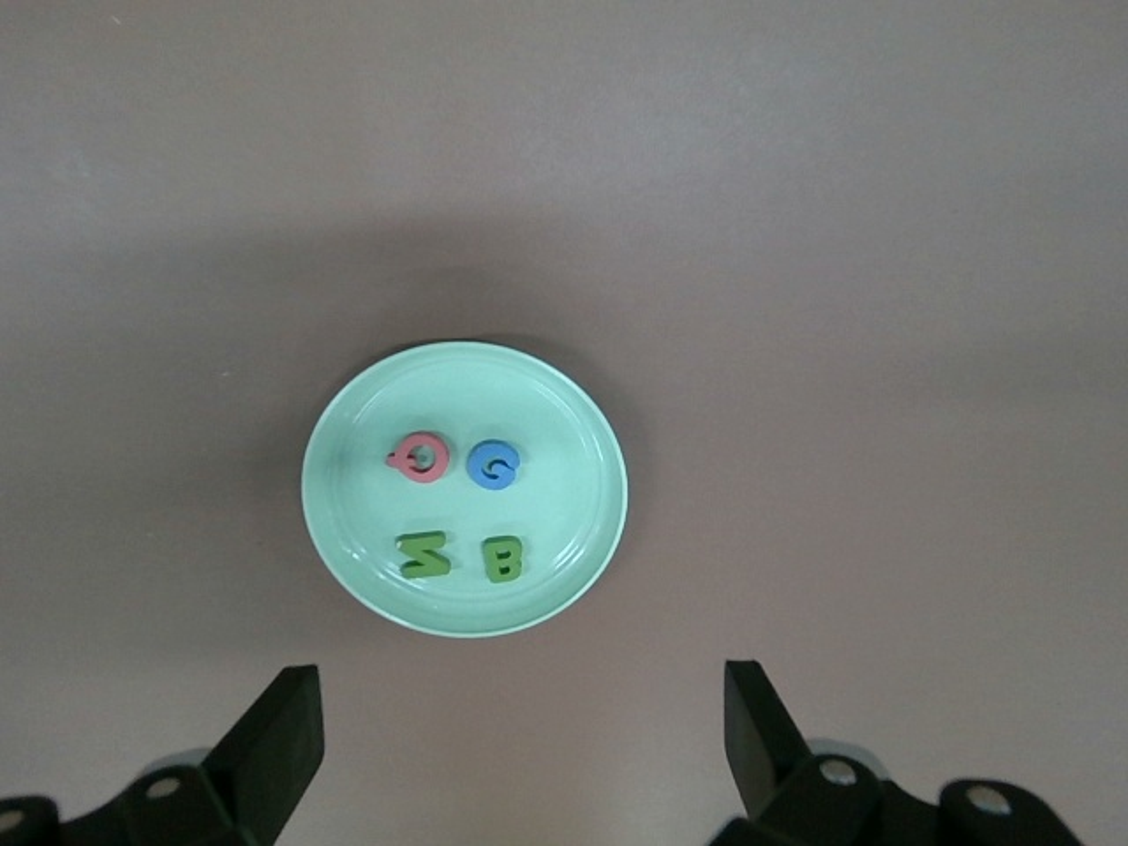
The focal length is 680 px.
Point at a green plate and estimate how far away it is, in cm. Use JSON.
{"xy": [522, 550], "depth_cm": 45.2}
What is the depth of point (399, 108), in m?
0.37
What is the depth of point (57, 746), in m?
0.50
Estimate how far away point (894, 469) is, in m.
0.45
